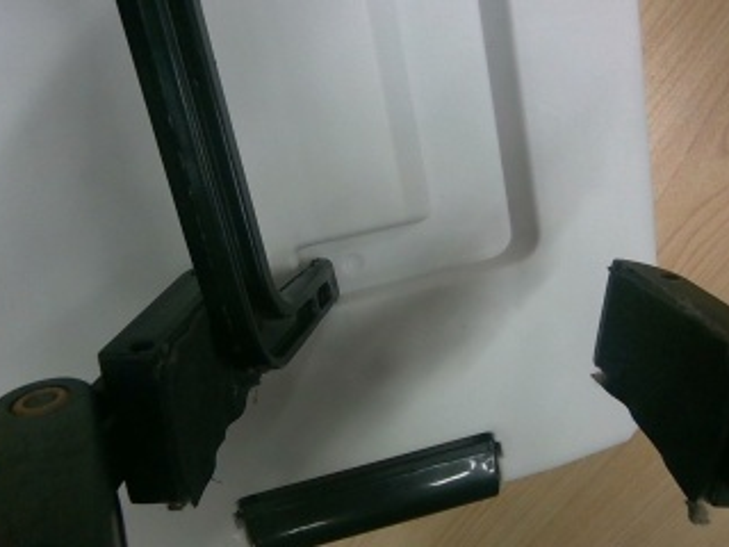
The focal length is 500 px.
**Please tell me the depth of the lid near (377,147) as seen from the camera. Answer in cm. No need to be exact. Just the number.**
12

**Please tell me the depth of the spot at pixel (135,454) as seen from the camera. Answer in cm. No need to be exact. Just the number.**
7

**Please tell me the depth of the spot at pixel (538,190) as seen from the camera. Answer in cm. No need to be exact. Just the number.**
12

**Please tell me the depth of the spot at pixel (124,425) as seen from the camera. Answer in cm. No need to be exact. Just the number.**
7

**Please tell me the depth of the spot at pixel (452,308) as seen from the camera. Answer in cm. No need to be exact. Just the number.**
12

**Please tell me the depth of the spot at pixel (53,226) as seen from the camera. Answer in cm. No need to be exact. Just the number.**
11

